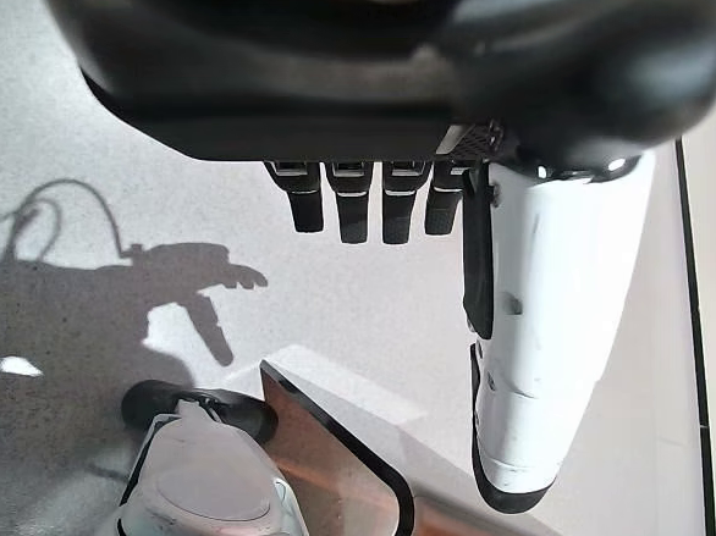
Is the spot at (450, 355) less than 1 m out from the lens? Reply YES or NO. YES.
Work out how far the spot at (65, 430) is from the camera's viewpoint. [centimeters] 42.5
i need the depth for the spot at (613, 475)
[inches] 41.9
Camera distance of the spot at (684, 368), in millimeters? 1430
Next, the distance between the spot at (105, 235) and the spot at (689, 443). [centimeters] 184.6
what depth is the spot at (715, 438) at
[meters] 1.334
